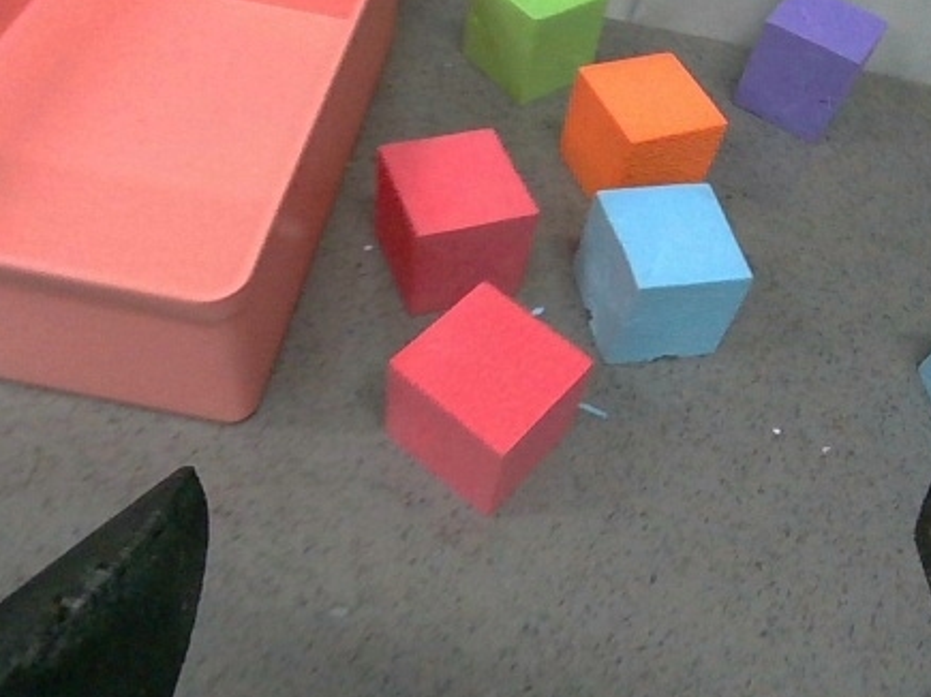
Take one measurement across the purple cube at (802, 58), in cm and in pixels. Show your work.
Physical span ~ 6.1 cm
Opposite edges: (761, 37), (852, 83)
Span in the image = sqrt((852 - 761)**2 + (83 - 37)**2) = 102 px
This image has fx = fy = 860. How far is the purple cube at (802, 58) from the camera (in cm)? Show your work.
Distance from the camera = focal length * physical span / span in the image = 860 * 6.1 / 102 = 51.4 cm
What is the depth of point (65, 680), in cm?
7.2
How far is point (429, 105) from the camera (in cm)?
51.9
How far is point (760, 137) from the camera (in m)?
0.539
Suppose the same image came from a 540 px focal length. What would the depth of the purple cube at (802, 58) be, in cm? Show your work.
Distance from the camera = focal length * physical span / span in the image = 540 * 6.1 / 102 = 32.3 cm
